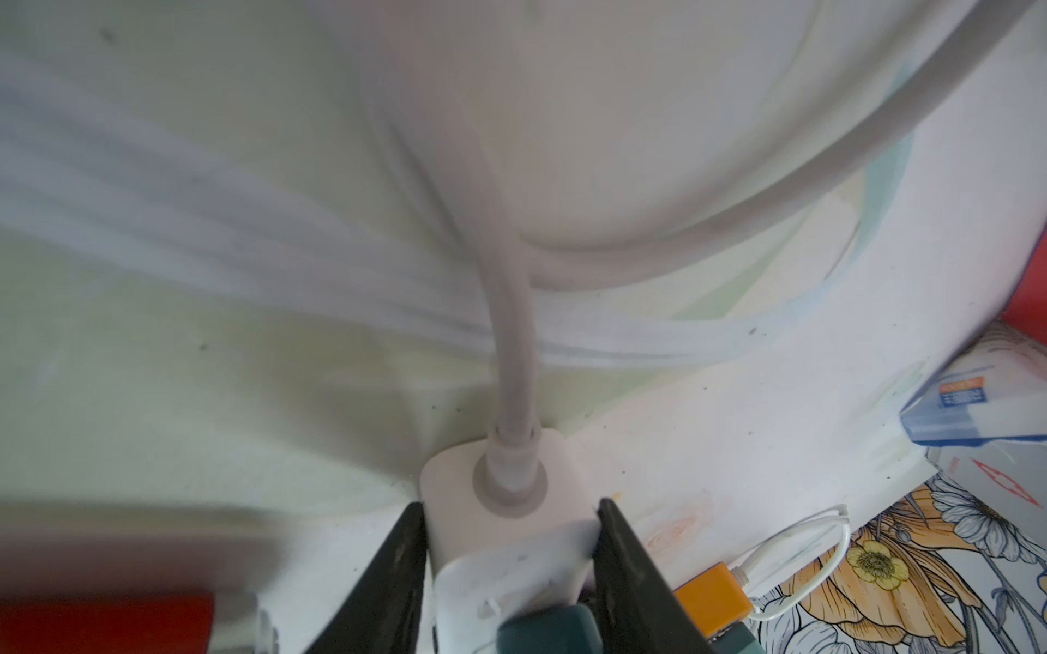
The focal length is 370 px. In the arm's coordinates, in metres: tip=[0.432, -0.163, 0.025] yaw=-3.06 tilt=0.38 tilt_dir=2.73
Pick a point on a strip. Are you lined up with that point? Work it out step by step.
Strip: at (510, 532)
Where the gripper would land: (512, 523)
Error right in the picture ≈ -0.003 m
Error up in the picture ≈ 0.013 m (measured in the arm's xy plane; from this camera angle, the point appears below the landing spot)
Picture right, in the arm's axes = (cos(yaw), sin(yaw)) = (cos(-3.06), sin(-3.06)) = (-0.997, -0.082)
Picture up, in the arm's axes = (-sin(yaw), cos(yaw)) = (0.082, -0.997)
Move = error right · picture right + error up · picture up = -0.003 · (-0.997, -0.082) + 0.013 · (0.082, -0.997) = (0.004, -0.013) m
New position = tip + move = (0.432, -0.163) + (0.004, -0.013) = (0.436, -0.176) m
Distance to move = √(0.004² + (-0.013)²) = 0.014 m
Lined up (within 0.02 m)? 0.014 < 0.02, so yes
